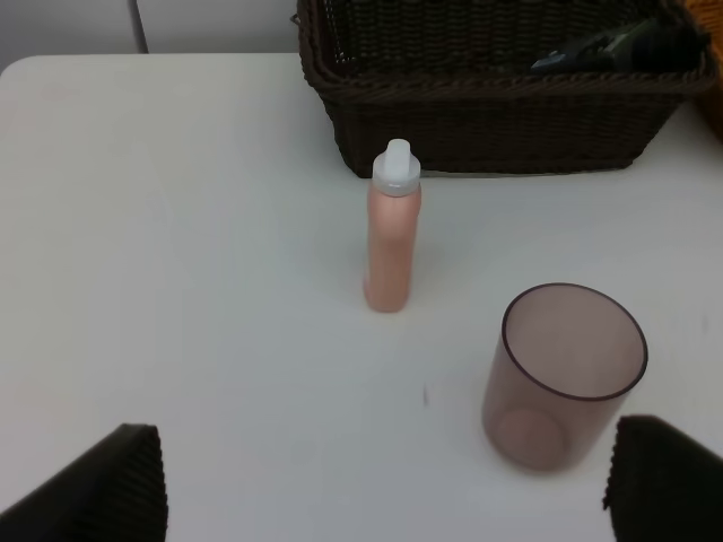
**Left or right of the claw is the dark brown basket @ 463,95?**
right

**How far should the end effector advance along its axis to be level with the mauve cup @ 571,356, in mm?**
240

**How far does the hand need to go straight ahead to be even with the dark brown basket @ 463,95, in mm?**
380

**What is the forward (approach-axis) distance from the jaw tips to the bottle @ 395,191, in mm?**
282

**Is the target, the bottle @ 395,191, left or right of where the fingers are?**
right

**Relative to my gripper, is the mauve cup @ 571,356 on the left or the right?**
right

